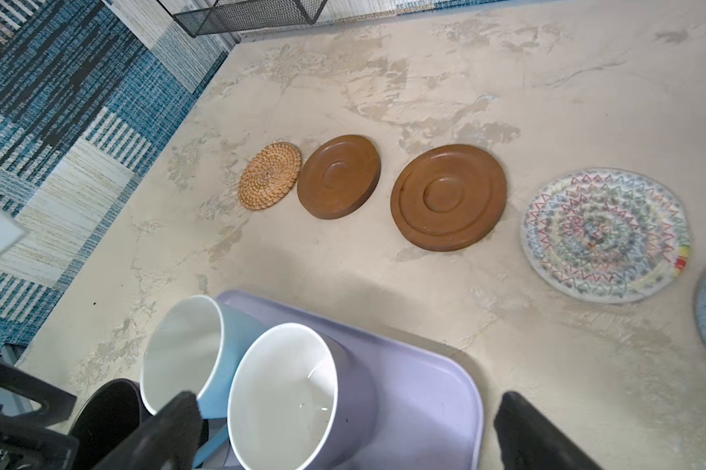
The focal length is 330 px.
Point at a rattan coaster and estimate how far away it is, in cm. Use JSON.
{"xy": [271, 173], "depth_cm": 46.1}
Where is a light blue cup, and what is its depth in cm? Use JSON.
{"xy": [203, 336], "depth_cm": 28.8}
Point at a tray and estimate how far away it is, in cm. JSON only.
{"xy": [419, 455], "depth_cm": 24.0}
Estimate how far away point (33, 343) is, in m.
0.55
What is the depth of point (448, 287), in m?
0.29
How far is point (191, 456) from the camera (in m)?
0.09
